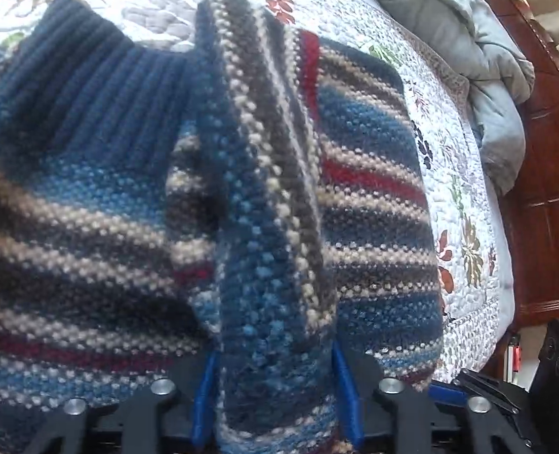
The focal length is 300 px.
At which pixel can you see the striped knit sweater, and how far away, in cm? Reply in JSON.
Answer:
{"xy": [88, 192], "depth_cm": 9.9}

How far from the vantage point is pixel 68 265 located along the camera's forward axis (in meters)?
0.088

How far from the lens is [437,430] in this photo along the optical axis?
58mm

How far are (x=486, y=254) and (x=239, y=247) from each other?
25.87 inches

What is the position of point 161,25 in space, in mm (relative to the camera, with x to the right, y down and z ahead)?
(-84, -148, 173)

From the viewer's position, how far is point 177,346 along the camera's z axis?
10.9cm

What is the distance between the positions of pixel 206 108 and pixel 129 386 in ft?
0.339

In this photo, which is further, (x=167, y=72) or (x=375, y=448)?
(x=167, y=72)

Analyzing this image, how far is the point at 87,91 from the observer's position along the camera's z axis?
103mm

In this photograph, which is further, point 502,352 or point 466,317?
point 502,352

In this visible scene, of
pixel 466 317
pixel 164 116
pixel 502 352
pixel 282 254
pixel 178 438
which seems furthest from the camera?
pixel 502 352

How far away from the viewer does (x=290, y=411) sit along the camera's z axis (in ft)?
0.266

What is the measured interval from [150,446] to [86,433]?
1.9cm

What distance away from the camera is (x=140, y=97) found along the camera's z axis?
0.120 m

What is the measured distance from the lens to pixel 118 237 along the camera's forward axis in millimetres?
100

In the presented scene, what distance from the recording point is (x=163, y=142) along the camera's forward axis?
0.121 meters

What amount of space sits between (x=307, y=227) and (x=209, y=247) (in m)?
0.036

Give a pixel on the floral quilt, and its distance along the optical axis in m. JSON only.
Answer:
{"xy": [449, 192], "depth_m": 0.452}

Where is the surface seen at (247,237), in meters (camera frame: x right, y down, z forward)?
(-0.010, 0.003, 0.091)
